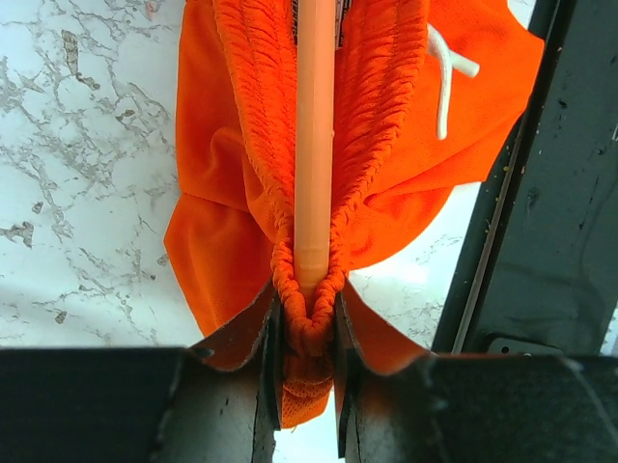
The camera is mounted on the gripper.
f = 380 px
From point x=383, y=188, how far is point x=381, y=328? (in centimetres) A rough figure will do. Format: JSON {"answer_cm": 17}
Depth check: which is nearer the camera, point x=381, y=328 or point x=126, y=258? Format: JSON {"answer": "point x=381, y=328"}
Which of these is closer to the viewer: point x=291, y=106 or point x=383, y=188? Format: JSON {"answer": "point x=291, y=106"}
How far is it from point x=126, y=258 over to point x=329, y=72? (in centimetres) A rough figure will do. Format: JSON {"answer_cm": 22}
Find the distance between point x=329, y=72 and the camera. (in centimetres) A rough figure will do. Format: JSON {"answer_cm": 11}
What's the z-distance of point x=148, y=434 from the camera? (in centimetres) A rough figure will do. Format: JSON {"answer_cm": 3}
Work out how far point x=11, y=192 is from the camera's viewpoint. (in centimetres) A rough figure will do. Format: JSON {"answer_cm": 25}
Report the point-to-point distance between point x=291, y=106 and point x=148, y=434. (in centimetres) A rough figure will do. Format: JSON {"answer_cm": 15}
